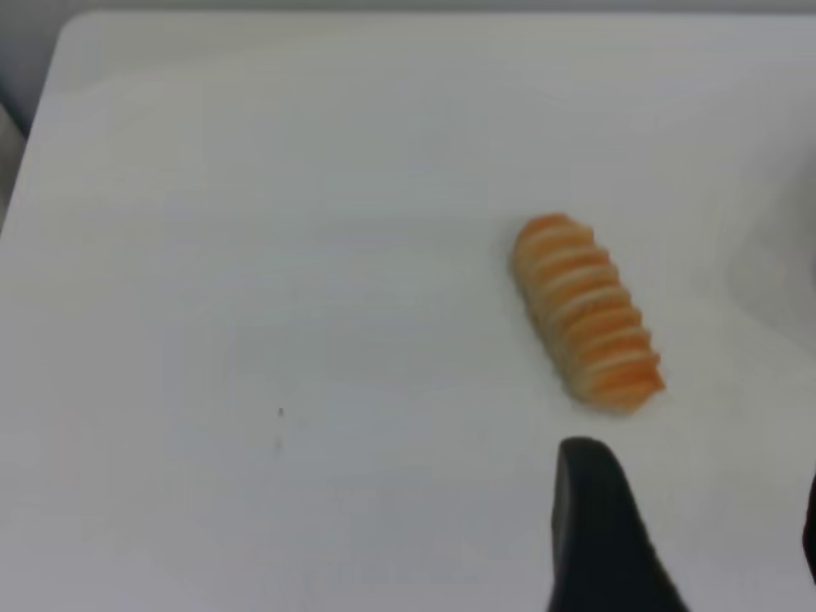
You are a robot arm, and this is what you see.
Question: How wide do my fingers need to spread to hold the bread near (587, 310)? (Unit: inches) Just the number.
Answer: 2.6

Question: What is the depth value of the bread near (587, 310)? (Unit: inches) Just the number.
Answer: 19.9

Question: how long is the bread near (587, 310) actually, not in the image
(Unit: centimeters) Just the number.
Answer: 14.7

